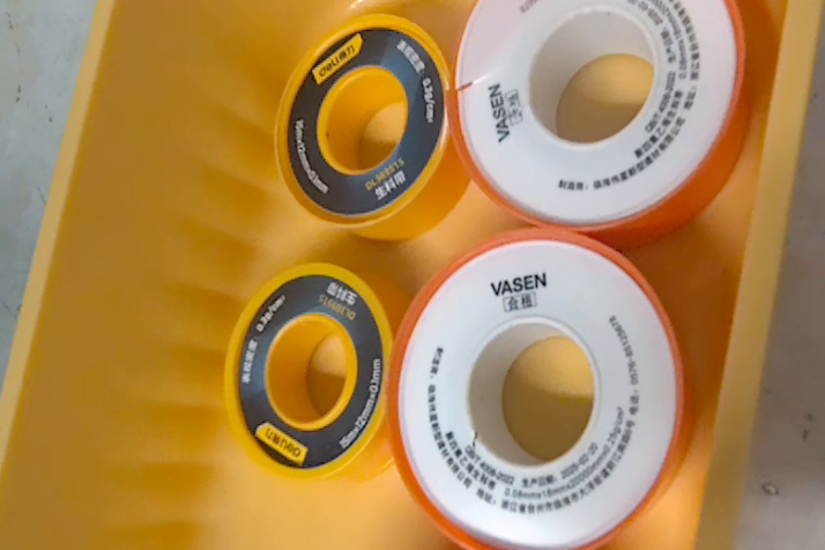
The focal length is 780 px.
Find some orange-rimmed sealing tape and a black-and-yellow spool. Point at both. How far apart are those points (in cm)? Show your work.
Orange-rimmed sealing tape: pixel (530, 507), depth ≈ 17.4 cm
Black-and-yellow spool: pixel (376, 175), depth ≈ 20.7 cm
Offset across the image ≈ 8.7 cm
Depth offset = 20.7 − 17.4 = 3.3 cm
Distance = √(offset across the image² + depth offset²) = √(8.7² + 3.3²) = 9.3 cm
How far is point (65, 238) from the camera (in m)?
0.180
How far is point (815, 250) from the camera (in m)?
0.187
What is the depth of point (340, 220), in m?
0.209
